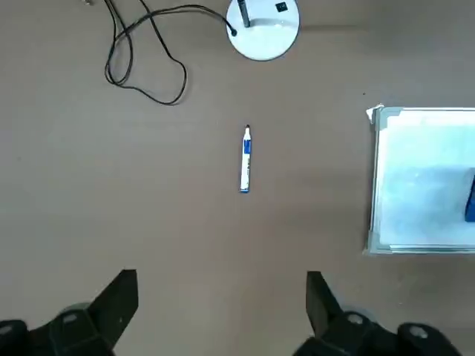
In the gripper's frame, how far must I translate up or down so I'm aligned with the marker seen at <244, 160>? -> Up: 40 mm.
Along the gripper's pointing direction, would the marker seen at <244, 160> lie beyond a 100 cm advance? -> No.
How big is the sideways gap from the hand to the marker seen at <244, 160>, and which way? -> Right: 13 mm.
